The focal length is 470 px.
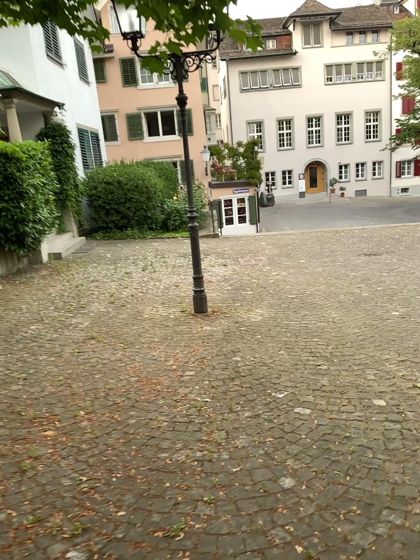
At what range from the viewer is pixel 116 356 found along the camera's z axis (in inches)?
174

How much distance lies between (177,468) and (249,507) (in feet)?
1.70

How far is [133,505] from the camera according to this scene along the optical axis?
7.53 ft

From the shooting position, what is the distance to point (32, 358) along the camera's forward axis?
4.50m

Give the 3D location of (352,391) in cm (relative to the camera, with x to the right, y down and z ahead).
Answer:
(102, 82, 338)

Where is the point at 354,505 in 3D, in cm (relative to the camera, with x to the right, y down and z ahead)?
(67, 106, 219)

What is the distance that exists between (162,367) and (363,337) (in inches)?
78.3

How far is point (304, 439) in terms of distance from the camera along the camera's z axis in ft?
9.10

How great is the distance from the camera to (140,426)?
3.07 metres

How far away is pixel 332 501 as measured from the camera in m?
2.23

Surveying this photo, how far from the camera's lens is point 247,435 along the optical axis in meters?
2.87

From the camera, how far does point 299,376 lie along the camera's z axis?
3.72 metres

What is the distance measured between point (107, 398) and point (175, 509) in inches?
57.0

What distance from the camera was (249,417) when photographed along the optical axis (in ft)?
10.1

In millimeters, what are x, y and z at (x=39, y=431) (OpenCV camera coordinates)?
(-1141, 1016, 3105)

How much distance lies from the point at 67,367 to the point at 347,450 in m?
2.61

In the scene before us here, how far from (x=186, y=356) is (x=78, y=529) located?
88.0 inches
